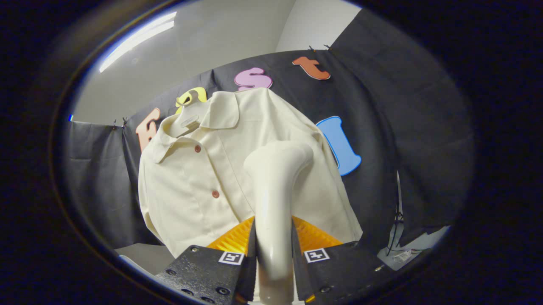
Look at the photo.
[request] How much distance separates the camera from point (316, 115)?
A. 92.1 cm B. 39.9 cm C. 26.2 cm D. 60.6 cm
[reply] D. 60.6 cm
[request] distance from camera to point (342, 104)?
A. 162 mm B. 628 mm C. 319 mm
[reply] B. 628 mm
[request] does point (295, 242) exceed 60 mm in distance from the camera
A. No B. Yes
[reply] B. Yes
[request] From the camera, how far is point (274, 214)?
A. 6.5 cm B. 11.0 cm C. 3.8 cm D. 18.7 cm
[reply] B. 11.0 cm
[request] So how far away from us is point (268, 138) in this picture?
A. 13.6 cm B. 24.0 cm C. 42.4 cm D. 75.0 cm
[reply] B. 24.0 cm
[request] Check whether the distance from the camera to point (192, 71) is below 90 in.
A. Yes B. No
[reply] A. Yes
